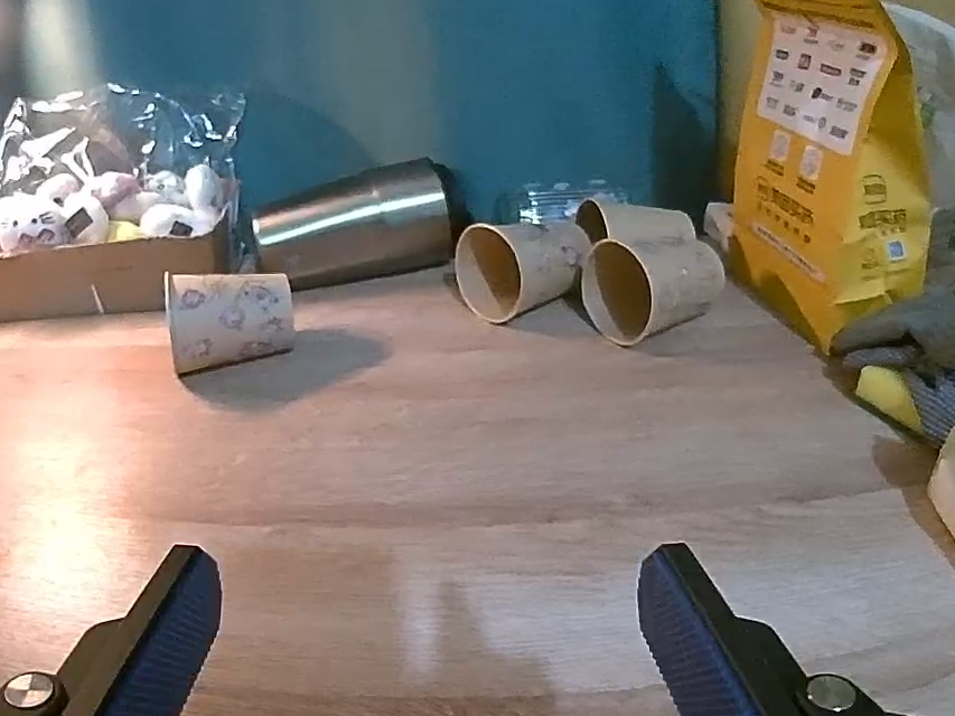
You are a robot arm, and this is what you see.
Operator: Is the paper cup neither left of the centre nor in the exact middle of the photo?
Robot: no
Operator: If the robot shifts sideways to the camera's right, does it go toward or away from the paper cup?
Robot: away from
